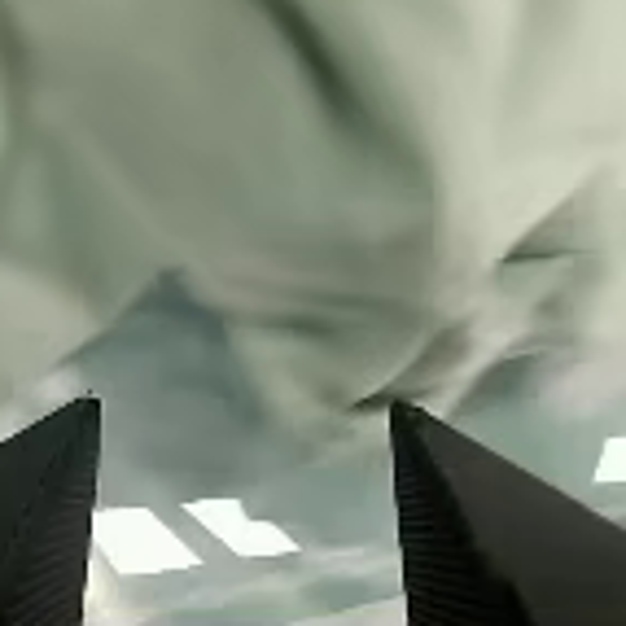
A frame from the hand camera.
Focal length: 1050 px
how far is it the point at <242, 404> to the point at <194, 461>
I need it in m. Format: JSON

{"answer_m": 0.025}

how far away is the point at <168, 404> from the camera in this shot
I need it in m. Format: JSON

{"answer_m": 0.330}

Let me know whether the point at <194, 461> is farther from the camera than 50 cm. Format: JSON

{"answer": false}

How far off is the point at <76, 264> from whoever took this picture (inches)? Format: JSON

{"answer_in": 11.5}

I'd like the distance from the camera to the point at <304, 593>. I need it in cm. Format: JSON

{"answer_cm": 39.2}

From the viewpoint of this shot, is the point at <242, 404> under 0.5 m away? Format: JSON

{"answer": true}

